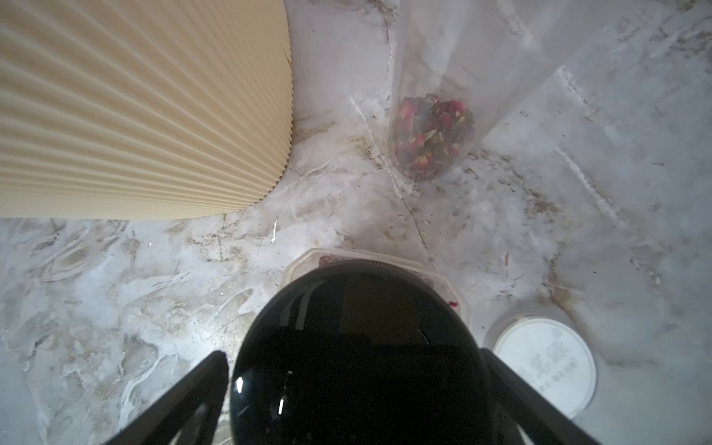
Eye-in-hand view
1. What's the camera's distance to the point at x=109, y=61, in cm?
6.5
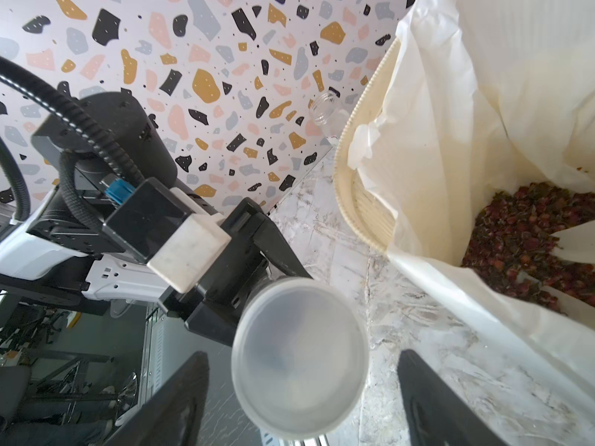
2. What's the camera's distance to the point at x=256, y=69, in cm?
58.5
